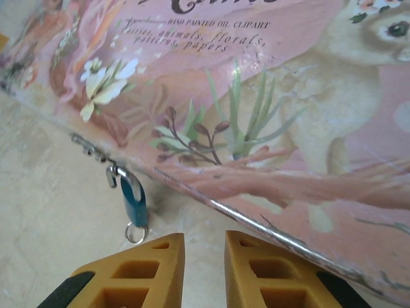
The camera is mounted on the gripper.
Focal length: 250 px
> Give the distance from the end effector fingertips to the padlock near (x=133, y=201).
6.9 centimetres
